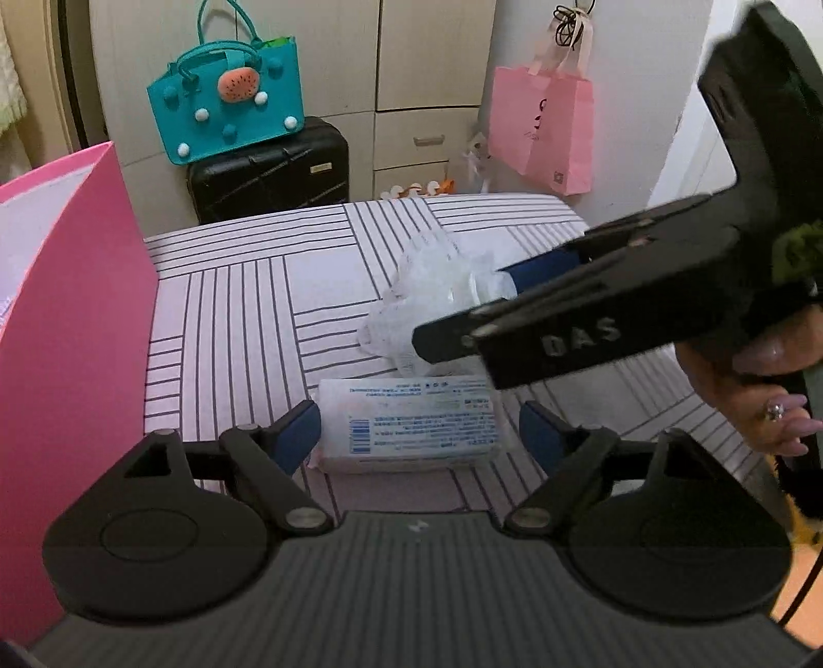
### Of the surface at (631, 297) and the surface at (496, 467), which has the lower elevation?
The one that's lower is the surface at (496, 467).

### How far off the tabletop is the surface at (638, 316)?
Relative to the tabletop, the height of the surface at (638, 316) is 0.113 m.

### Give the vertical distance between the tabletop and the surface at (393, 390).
Measured up from the tabletop, the surface at (393, 390) is at 0.024 m.

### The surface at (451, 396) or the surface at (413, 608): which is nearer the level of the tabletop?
The one that's lower is the surface at (451, 396).

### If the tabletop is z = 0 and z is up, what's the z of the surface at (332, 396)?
The surface at (332, 396) is 0.022 m above the tabletop.

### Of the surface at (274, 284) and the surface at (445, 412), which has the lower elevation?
The one that's lower is the surface at (274, 284).

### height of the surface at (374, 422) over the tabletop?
The surface at (374, 422) is 0.023 m above the tabletop.

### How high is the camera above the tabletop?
The lens's height over the tabletop is 0.171 m.

